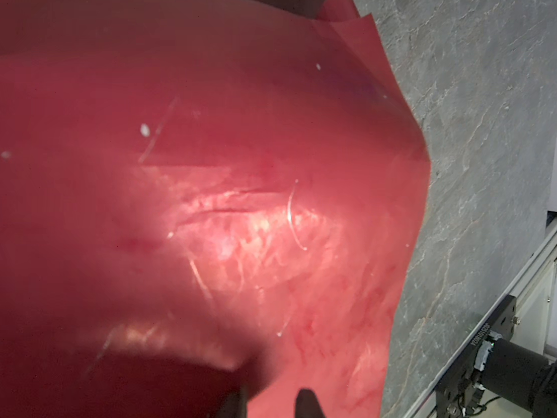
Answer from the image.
- distance camera point (6, 398)
(Unit: centimetres)
- 5.7 centimeters
- So how far away from us is point (327, 368) in this picture, in centimetres?
- 11.7 centimeters
- between point (421, 363) and point (79, 273) which is further from camera
- point (421, 363)
- please estimate depth for point (308, 116)
(Unit: centimetres)
- 9.2 centimeters
- I'd like the distance from the camera to point (242, 253). (Unit: centimetres)
- 8.3 centimeters
- Please tell me the depth of point (182, 117) as seen from the camera. (Unit: centimetres)
- 7.0 centimeters
